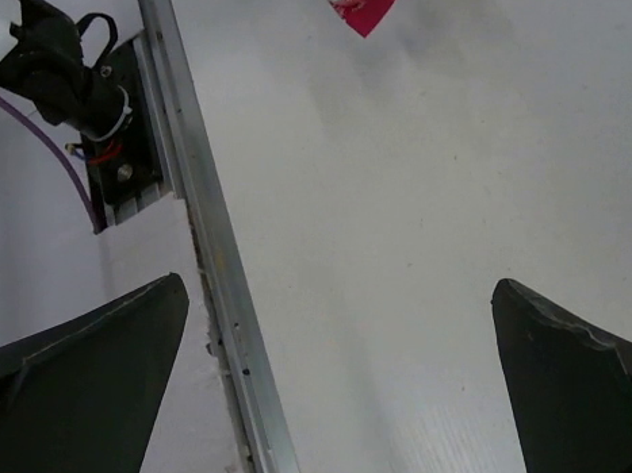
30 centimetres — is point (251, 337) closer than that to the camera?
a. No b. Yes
a
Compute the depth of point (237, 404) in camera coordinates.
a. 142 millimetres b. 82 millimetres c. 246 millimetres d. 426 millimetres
d
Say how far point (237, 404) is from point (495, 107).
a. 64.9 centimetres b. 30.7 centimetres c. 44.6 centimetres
b
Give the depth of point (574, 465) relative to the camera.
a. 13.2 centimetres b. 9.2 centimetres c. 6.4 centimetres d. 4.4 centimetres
b
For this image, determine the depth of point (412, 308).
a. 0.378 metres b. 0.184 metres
a
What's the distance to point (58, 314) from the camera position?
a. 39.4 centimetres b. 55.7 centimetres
b
